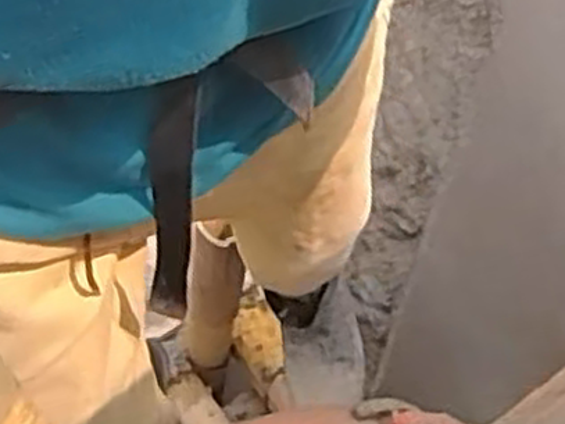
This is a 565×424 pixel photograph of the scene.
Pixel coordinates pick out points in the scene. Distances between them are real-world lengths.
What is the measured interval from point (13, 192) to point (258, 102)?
135 millimetres

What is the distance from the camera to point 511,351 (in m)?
1.688

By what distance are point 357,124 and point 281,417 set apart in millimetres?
373

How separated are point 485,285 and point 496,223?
12.4 centimetres

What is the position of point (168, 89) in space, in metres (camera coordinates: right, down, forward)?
(-0.054, -0.058, 0.463)

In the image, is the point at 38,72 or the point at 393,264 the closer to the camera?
the point at 38,72

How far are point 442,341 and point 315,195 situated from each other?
125.6 centimetres

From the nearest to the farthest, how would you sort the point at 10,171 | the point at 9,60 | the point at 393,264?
1. the point at 9,60
2. the point at 10,171
3. the point at 393,264

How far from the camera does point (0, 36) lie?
13.36 inches

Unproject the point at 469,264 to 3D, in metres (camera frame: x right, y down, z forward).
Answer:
(0.317, 0.090, 1.754)

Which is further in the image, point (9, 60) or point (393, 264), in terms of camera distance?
point (393, 264)

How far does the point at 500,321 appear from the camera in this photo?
170.3 centimetres

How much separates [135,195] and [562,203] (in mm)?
1075

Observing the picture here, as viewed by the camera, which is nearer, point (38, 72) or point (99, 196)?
point (38, 72)

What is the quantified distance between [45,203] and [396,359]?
5.247 ft

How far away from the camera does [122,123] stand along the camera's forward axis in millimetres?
477

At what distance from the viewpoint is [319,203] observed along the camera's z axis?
69.2 centimetres

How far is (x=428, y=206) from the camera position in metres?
1.818

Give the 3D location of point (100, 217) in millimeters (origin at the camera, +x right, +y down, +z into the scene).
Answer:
(-102, 3, 545)

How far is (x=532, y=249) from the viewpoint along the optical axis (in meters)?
1.590

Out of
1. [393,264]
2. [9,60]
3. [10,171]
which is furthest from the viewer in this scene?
[393,264]

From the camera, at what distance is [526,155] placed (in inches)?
60.53

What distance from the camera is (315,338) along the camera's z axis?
4.065ft
